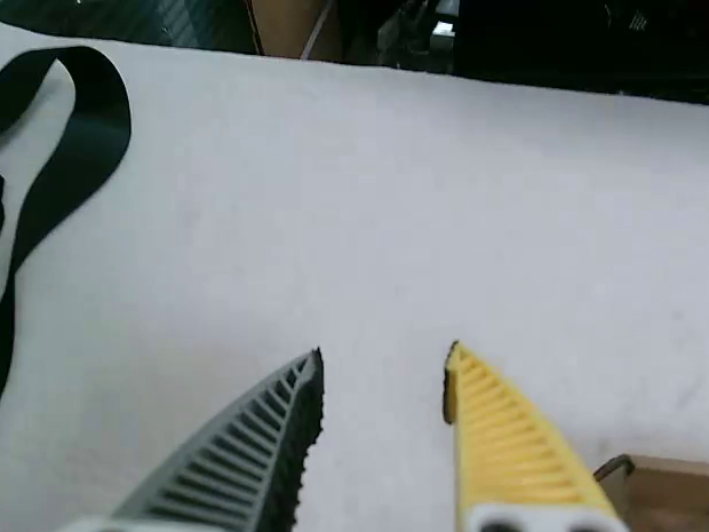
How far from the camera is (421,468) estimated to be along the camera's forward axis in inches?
9.42

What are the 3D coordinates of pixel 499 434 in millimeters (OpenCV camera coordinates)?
(27, 31, 95)

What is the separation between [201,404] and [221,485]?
0.609 feet

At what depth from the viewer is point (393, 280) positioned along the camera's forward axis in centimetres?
29.9

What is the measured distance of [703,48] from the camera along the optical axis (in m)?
0.48

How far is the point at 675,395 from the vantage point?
25.5cm

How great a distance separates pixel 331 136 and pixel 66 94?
0.693ft

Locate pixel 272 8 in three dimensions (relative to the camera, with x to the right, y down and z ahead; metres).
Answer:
(-0.162, -0.511, 1.033)

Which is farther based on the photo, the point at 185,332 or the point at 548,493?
the point at 185,332

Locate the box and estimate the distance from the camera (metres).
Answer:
(667, 494), 0.206 metres

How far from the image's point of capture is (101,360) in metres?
0.27

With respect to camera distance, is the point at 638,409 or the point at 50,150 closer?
the point at 638,409

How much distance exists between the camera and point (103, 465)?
24.4 cm

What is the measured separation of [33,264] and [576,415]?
31.4 centimetres

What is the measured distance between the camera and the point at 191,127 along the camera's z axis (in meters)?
0.38

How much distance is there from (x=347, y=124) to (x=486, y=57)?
29.5 centimetres

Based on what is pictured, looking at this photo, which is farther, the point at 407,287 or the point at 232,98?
the point at 232,98

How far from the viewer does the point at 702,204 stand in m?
0.32
